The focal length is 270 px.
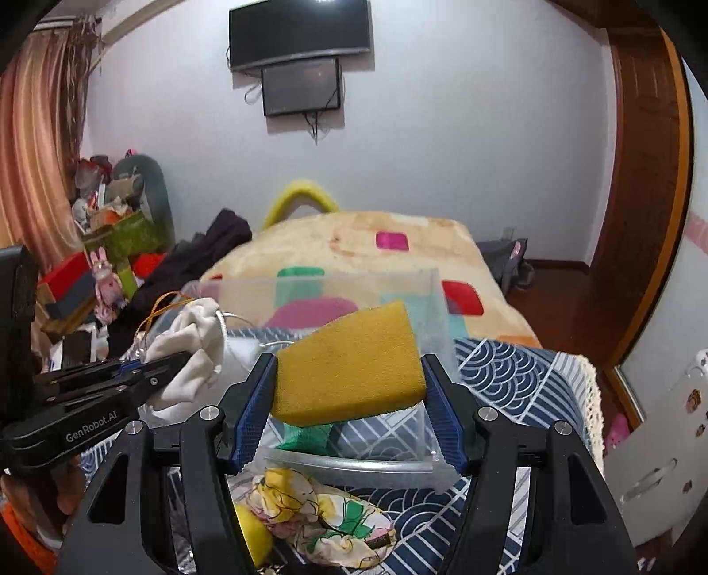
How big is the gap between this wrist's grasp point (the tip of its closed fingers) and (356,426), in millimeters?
91

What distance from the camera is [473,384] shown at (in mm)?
205

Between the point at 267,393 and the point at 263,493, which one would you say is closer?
the point at 267,393

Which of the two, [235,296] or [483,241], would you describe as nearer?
[235,296]

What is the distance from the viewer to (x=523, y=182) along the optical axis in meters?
1.301

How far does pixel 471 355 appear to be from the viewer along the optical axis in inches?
9.02

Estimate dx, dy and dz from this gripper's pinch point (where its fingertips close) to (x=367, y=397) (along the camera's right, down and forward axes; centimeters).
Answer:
(0.7, 0.2, -3.2)

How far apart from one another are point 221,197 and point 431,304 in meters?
1.583

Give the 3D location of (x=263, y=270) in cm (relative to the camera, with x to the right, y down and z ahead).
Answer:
(-17.5, -4.9, 55.6)

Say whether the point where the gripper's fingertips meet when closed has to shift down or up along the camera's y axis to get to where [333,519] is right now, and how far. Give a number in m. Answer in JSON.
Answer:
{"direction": "down", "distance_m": 0.090}

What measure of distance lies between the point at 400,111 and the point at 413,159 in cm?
27.3

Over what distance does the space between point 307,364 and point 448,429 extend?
62 mm

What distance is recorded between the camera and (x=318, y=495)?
0.125 m

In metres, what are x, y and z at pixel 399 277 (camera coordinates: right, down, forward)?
(0.045, -0.014, 0.228)

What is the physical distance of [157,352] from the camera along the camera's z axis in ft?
0.488

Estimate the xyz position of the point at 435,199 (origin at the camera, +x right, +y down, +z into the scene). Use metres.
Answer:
(0.501, -0.533, 1.426)

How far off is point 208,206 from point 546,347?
2.051 meters

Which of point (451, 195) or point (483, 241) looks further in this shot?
point (483, 241)

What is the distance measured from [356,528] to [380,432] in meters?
0.083

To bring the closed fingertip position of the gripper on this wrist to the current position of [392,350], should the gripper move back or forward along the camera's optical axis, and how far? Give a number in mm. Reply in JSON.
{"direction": "back", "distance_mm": 23}

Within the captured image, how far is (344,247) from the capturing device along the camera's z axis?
0.666 meters

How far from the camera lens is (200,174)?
1.359m

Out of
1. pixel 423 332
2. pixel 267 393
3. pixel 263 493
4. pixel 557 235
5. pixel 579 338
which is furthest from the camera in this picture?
pixel 557 235

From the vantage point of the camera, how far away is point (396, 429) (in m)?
0.188

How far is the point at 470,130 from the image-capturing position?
1.174 meters

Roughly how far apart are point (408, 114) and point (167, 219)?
5.187 feet

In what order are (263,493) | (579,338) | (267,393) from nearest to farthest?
(267,393)
(263,493)
(579,338)
